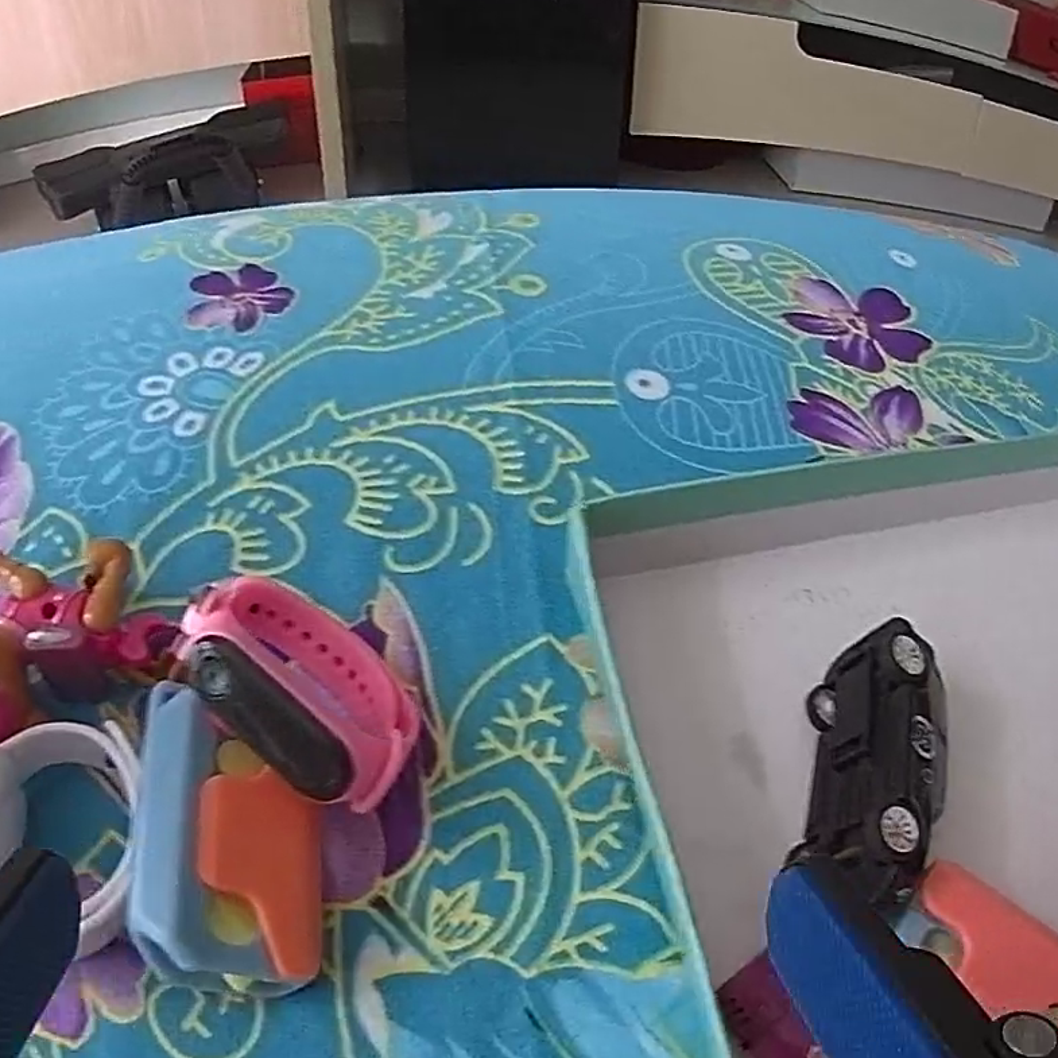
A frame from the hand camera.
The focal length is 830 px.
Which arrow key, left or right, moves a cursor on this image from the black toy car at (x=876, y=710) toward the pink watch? Left.
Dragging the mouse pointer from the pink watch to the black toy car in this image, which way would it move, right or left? Right.
